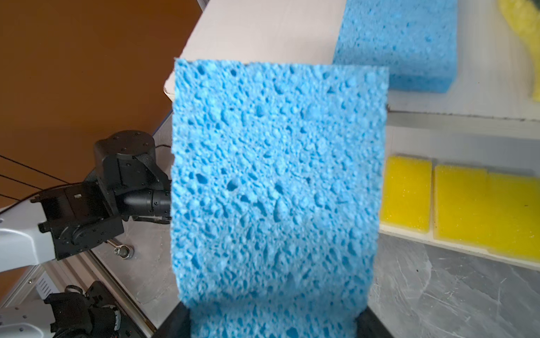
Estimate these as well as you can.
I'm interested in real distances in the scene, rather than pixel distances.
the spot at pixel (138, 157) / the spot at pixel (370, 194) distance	314 mm.
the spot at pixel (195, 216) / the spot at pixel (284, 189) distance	33 mm.
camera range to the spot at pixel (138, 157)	316 mm.
